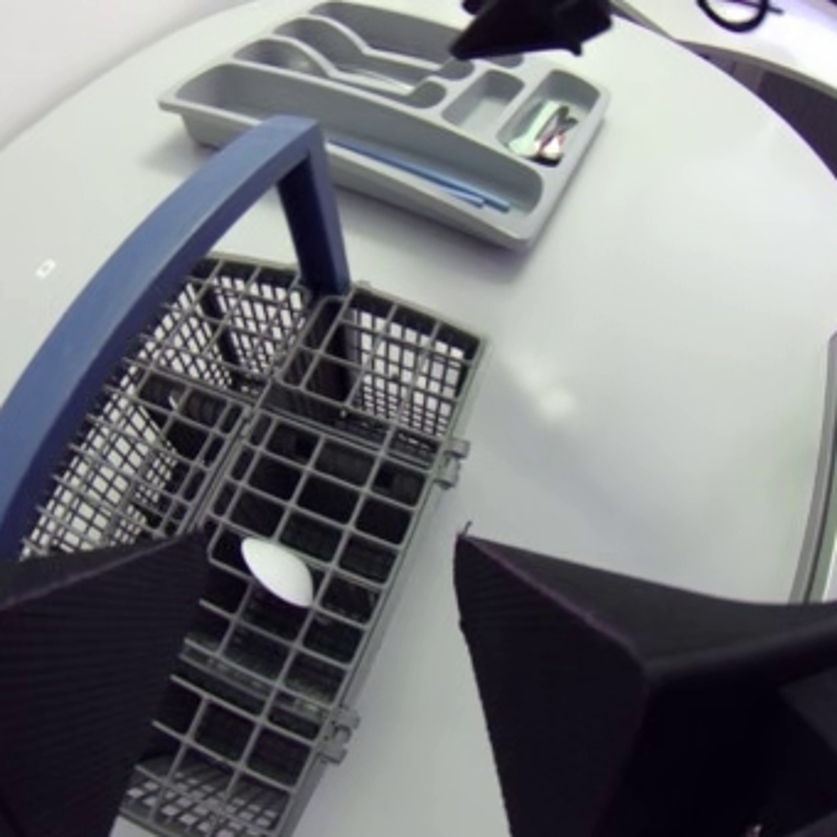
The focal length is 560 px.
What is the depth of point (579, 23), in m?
0.191
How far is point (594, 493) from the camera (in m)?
0.307
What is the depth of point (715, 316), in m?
0.366
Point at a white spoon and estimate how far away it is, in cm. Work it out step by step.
Pixel: (276, 572)
Opposite edges: (241, 552), (314, 589)
Apparent span = √((314 - 241)² + (589 - 552)²) = 82 px
Real span ≈ 2.4 cm
Depth = focal length × real span / apparent span = 560 × 2.4 / 82 = 16.4 cm
